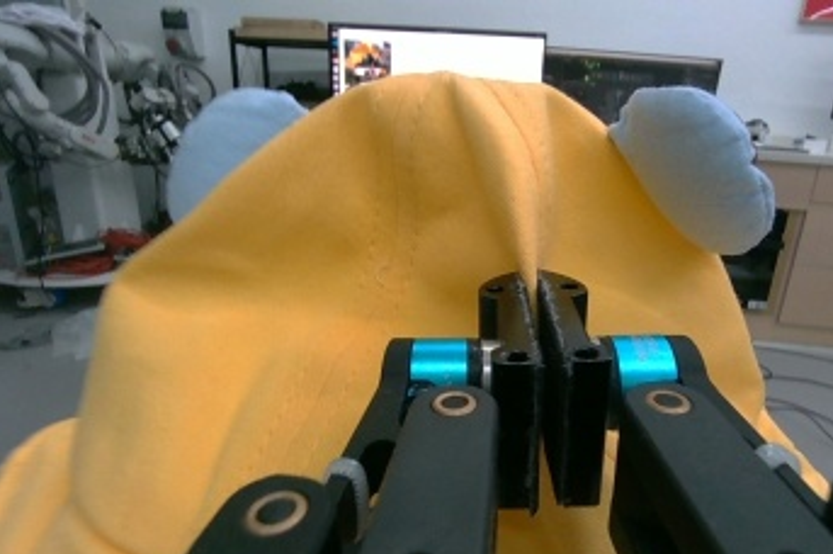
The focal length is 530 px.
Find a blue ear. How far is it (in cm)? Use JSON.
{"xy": [678, 134], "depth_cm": 14.3}
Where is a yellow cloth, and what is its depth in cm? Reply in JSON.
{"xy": [445, 181], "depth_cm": 14.5}
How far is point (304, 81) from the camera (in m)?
2.888
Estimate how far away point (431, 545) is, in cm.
4.9
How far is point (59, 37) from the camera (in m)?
2.155
